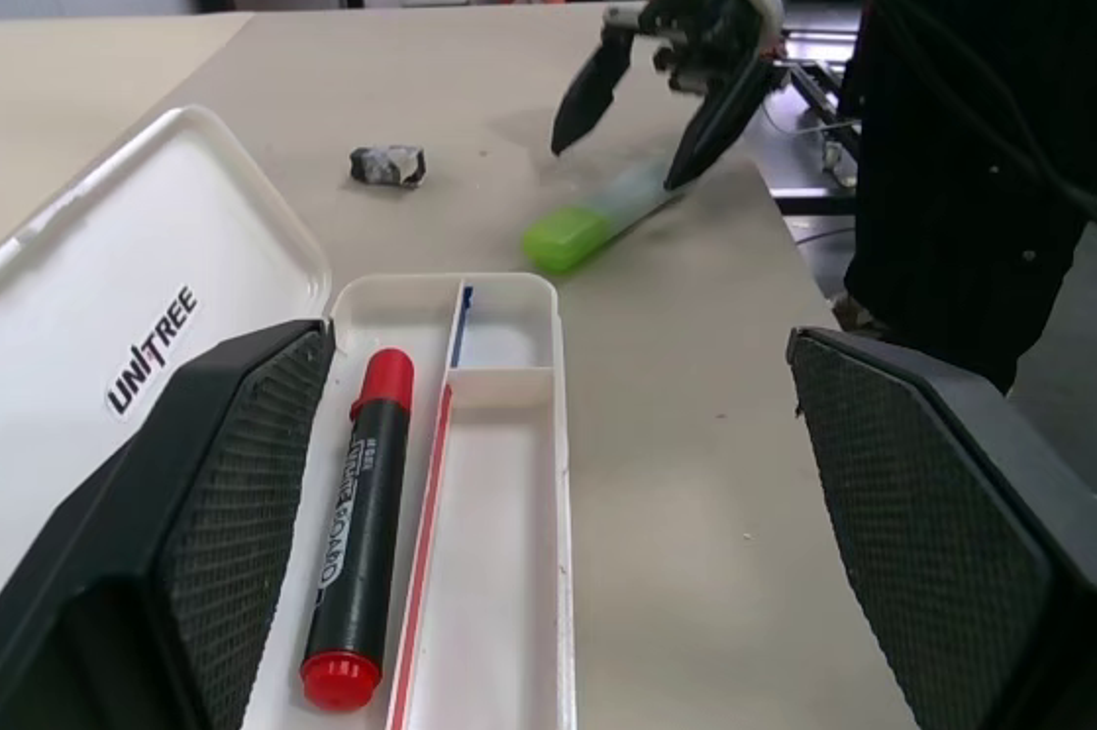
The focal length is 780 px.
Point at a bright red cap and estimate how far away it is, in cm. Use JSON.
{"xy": [340, 679], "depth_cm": 17.4}
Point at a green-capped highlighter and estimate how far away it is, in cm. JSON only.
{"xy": [572, 234], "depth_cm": 32.7}
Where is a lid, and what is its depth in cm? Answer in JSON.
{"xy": [169, 254], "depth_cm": 21.5}
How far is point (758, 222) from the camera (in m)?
0.361
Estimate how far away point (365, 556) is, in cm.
20.2
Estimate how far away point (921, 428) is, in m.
0.072
